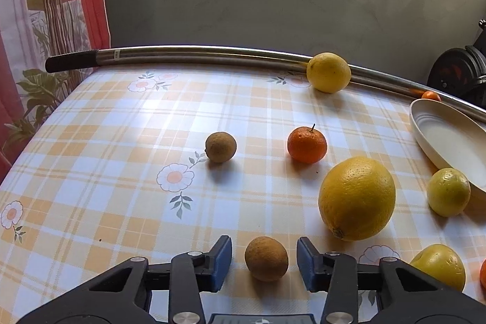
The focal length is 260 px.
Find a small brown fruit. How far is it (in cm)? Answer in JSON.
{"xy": [267, 259], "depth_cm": 14.7}
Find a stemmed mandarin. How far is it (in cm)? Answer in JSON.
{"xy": [306, 144], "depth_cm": 21.7}
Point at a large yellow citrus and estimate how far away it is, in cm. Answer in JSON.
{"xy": [357, 198], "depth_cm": 15.4}
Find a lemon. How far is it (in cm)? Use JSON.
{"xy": [329, 72], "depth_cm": 30.1}
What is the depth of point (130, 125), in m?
0.242
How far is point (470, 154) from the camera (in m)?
0.289
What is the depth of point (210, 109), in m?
0.274
